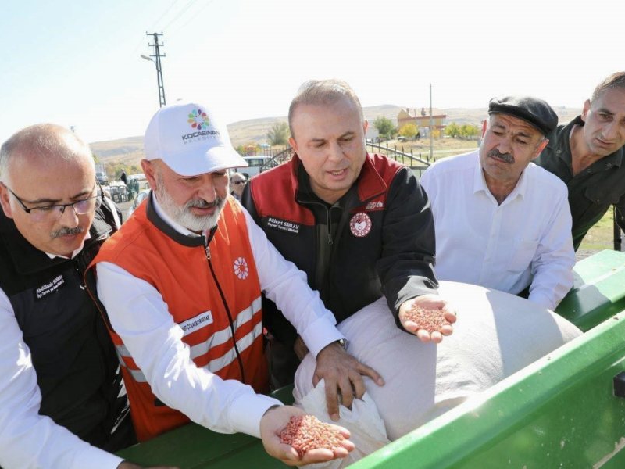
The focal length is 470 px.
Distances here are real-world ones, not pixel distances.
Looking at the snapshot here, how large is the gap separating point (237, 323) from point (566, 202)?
1979 millimetres

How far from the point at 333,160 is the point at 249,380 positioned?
101 cm

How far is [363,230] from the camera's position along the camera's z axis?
2114mm

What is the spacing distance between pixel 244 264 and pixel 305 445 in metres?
0.87

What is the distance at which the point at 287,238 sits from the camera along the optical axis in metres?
2.16

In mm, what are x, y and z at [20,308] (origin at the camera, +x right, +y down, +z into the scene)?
(-976, 247, 1539)

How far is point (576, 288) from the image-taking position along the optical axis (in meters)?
2.81

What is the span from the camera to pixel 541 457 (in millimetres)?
1214

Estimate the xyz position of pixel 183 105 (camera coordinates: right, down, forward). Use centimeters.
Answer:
(-50, -50, 180)

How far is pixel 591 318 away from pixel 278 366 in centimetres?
168

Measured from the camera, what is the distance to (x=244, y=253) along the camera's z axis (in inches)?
77.0

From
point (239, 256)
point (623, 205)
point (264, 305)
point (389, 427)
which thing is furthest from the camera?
point (623, 205)

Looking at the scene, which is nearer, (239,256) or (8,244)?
(8,244)

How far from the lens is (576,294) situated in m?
2.72

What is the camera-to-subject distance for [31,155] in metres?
1.52

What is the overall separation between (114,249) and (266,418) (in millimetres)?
761

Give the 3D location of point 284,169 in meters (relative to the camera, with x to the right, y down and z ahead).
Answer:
(-0.14, -0.32, 2.28)

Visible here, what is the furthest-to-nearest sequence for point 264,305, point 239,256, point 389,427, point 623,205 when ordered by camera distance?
point 623,205 → point 264,305 → point 239,256 → point 389,427

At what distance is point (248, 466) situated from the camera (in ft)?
4.89

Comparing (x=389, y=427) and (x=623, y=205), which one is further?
(x=623, y=205)

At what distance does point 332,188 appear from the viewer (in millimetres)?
2059

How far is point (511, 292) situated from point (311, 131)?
158 centimetres

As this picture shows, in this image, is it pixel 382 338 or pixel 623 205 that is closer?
pixel 382 338
